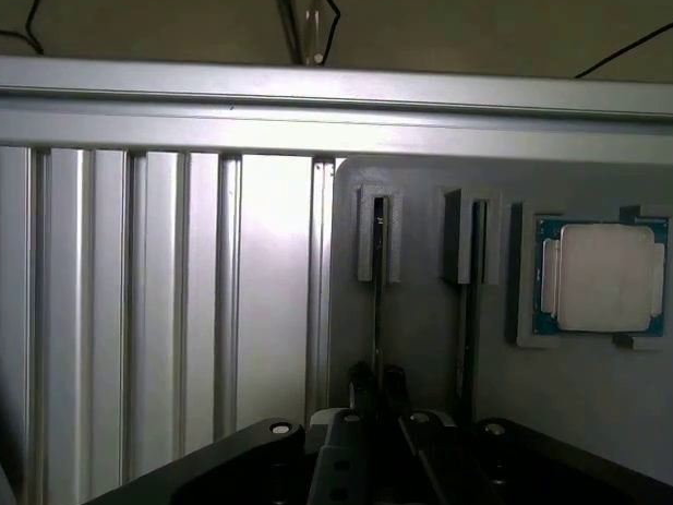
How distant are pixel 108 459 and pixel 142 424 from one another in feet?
0.067

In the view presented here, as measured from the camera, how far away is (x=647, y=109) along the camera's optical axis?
184 millimetres

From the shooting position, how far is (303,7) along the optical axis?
1032mm

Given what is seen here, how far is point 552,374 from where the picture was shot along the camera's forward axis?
178mm

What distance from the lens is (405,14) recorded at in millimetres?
1048

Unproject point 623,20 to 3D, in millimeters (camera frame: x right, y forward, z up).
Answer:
(721, 1065, 584)

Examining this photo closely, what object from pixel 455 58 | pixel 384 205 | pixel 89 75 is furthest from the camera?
pixel 455 58

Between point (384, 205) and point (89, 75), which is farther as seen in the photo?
point (89, 75)

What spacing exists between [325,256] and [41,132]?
0.426 ft

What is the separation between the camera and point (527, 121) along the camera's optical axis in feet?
0.612

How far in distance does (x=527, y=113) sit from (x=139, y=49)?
3.572 feet

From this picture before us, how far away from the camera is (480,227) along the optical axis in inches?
5.98

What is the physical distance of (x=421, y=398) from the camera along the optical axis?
0.580 ft

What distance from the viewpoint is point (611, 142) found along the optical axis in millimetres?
184

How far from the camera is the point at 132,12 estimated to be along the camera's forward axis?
1019 millimetres

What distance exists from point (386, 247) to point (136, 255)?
108mm

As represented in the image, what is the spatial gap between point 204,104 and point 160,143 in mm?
25

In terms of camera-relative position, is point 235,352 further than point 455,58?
No

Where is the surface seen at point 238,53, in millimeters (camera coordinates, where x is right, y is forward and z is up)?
(-236, 1030, 477)

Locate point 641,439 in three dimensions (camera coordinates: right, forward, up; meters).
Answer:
(0.130, 0.180, -0.080)

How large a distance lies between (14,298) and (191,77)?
119 mm

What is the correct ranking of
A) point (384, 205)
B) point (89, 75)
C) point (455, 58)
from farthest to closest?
point (455, 58)
point (89, 75)
point (384, 205)
